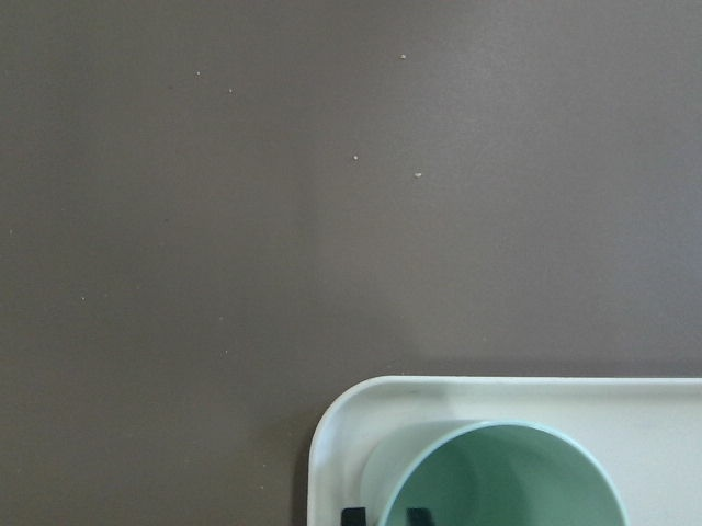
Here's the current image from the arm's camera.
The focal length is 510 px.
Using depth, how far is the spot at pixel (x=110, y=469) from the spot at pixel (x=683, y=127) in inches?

12.9

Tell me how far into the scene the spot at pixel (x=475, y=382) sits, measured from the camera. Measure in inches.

9.1

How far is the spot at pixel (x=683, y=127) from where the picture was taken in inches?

10.7

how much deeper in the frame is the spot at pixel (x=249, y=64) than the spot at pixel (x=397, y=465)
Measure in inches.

2.3

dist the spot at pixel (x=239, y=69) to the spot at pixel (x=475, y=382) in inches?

7.3

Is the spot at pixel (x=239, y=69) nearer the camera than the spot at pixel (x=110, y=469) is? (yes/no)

No

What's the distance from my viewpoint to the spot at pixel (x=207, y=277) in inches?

9.1

